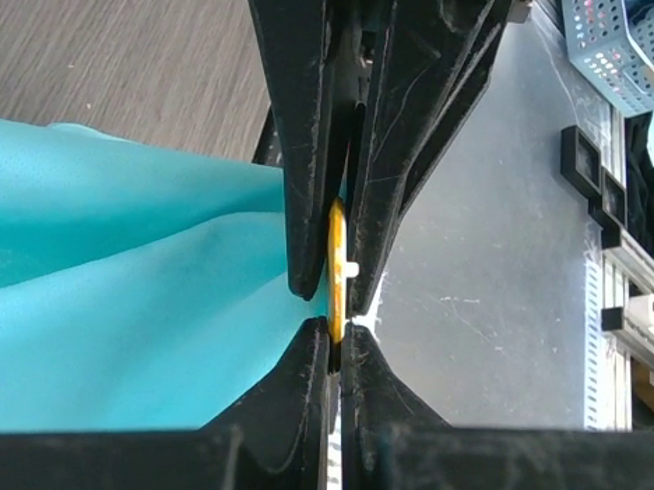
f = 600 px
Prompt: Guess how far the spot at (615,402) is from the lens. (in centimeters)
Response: 71.2 centimeters

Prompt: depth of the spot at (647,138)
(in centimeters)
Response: 131.2 centimeters

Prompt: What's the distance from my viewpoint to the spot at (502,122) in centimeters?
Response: 66.8 centimeters

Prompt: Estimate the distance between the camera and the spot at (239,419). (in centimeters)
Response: 8.4 centimeters

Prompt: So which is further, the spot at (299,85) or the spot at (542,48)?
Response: The spot at (542,48)

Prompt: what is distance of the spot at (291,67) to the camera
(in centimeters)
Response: 12.4 centimeters

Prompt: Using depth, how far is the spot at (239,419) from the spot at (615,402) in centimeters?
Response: 74.3 centimeters

